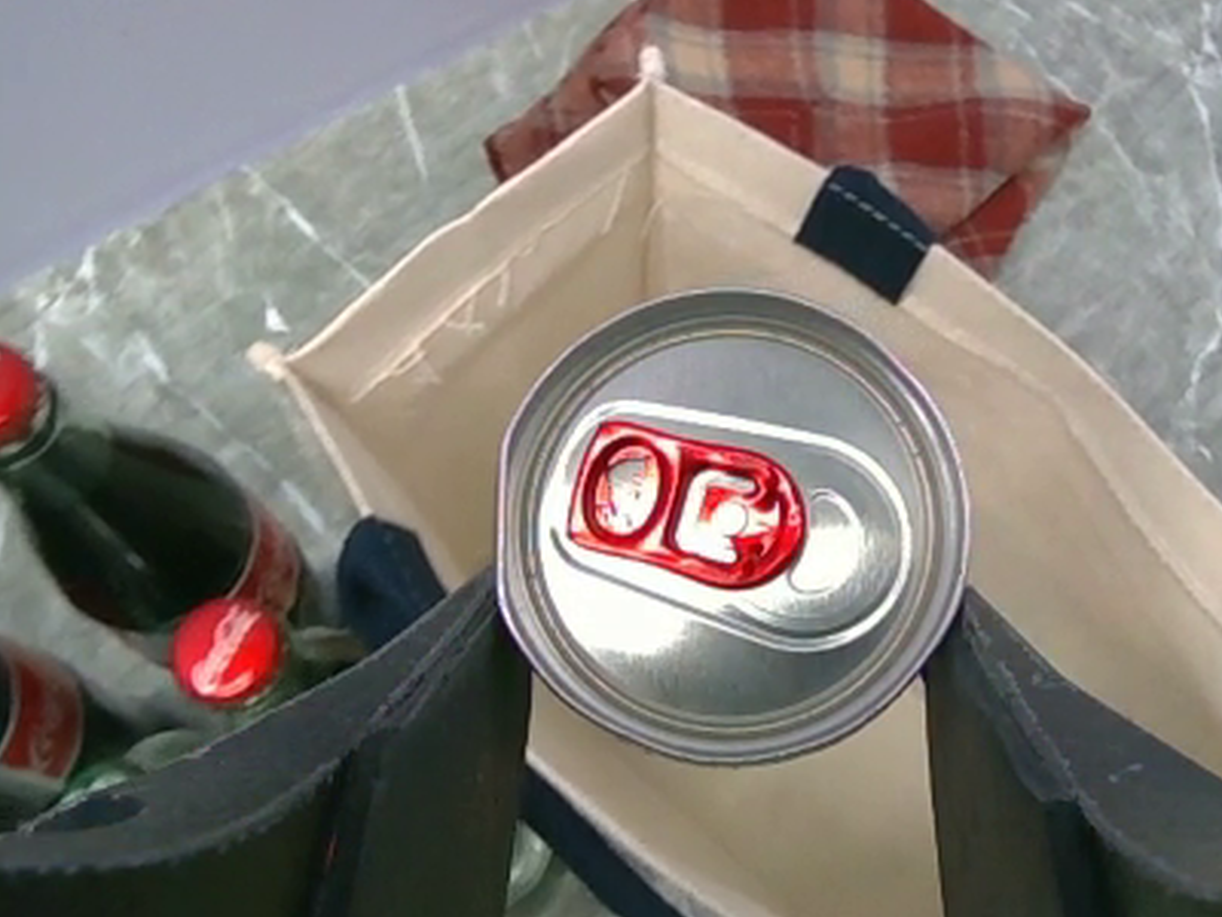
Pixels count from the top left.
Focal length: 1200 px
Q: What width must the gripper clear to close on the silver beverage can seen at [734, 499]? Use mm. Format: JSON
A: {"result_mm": 50}
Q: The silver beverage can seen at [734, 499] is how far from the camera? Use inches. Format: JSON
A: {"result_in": 5.1}
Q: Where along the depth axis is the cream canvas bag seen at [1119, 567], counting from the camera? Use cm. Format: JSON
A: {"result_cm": 37.3}
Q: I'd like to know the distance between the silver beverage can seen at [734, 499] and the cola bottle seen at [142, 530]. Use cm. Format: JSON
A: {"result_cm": 27.2}
